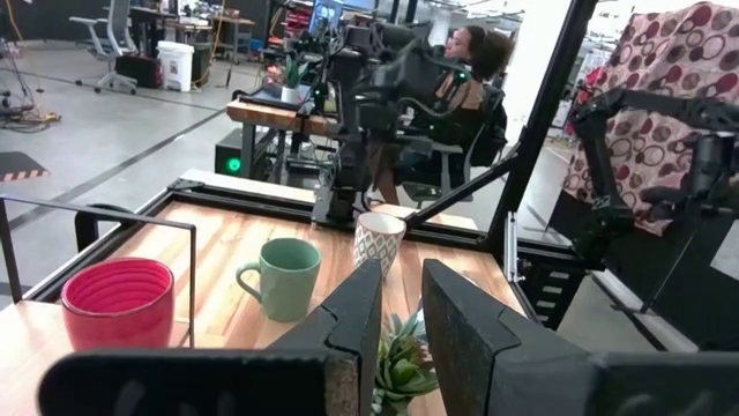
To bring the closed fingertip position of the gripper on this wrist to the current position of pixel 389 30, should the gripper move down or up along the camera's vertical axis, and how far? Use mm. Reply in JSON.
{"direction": "up", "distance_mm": 316}

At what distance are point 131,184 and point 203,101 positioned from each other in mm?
2865

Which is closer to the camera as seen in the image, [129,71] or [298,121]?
[298,121]

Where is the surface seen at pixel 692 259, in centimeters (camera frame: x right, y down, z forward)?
(181.6, 27.2, 209.7)

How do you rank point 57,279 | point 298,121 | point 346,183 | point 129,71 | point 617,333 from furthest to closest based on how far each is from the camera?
point 129,71, point 617,333, point 298,121, point 346,183, point 57,279

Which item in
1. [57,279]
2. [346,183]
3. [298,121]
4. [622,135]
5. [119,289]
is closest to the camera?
[119,289]

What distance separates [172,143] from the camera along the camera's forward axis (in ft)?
11.540

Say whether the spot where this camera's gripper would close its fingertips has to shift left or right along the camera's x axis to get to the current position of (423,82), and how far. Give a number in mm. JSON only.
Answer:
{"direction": "right", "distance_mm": 67}

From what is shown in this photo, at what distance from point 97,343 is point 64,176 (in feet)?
9.784

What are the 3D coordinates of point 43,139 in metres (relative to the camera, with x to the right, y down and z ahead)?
(-2.724, -0.598, 3.064)

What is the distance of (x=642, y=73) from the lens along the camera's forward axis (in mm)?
2425

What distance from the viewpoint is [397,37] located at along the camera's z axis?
608 millimetres

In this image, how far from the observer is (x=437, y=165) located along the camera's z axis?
83.52 inches

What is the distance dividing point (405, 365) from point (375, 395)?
1.89 inches

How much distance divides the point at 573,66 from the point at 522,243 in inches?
15.96

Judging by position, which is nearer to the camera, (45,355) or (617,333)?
(45,355)

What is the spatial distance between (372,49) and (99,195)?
8.394ft

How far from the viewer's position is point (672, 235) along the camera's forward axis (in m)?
2.216

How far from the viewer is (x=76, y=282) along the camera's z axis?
33.4 centimetres

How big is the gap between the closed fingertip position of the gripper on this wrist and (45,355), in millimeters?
453

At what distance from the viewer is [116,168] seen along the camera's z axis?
2843 mm

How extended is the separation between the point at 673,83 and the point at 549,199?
134.0 centimetres

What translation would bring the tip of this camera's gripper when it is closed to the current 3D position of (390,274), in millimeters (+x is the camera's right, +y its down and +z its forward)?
(26, 101, 608)

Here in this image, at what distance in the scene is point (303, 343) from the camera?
6.0 centimetres

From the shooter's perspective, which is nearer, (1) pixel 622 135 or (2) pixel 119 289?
(2) pixel 119 289

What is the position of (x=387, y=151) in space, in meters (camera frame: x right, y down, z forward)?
(0.026, -0.099, 0.624)

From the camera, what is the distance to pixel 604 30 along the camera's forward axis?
12.059 feet
